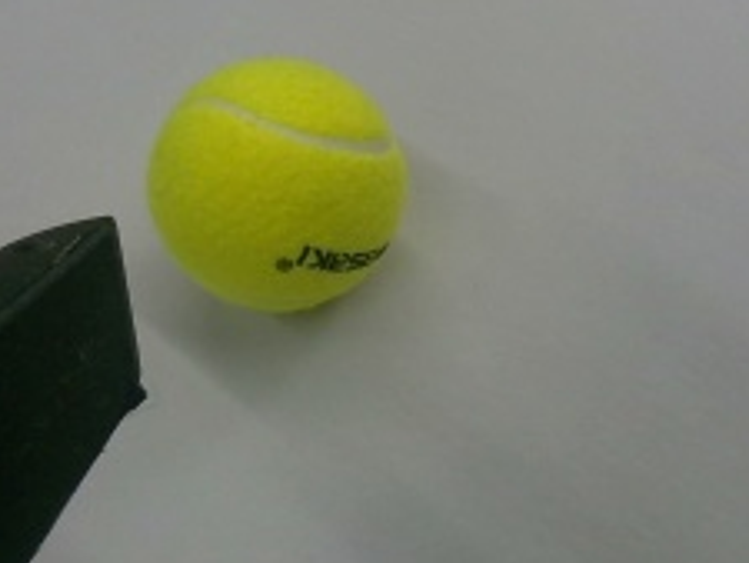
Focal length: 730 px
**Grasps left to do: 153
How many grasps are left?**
There are 153 grasps left to do.

**With the gripper opened to 10 cm, will the ball at pixel x=277, y=184 fit between the fingers? Reply YES or NO.**
YES

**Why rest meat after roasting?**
Resting lets the juices settle back through the meat, so less is lost when it is cut.

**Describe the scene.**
A bright yellow-green tennis ball rests on a plain, pale grey surface. A dark, angular piece, probably part of the gripper, comes in from the left edge. The ball has a curved seam and some dark lettering that appears upside down.

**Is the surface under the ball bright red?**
No, the surface is a pale grey or off-white.

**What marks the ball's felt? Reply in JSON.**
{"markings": ["curved white seam", "dark printed lettering"]}

